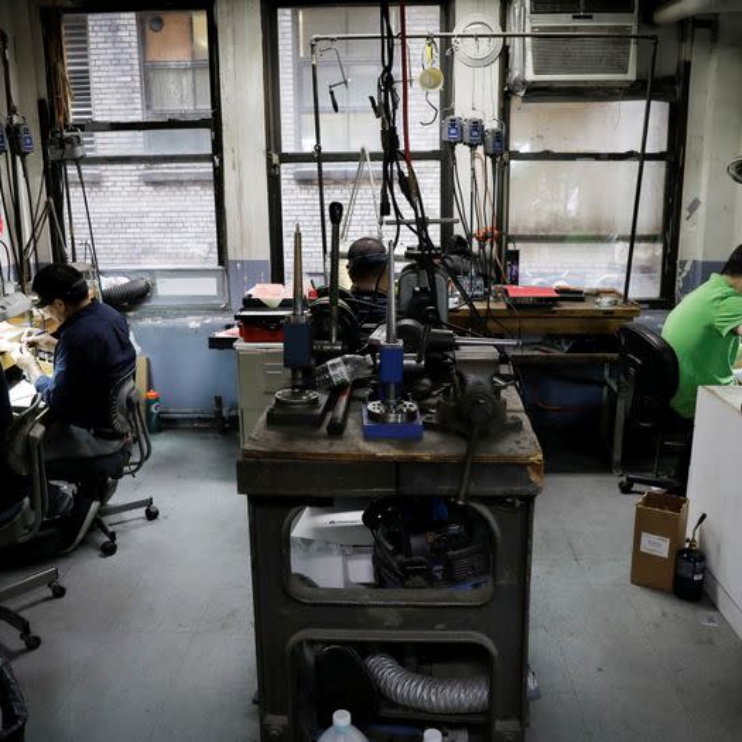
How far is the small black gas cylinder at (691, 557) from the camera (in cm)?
284.2
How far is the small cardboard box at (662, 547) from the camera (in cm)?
290.8
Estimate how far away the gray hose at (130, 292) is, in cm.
462.5
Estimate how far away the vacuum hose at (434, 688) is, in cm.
206.6
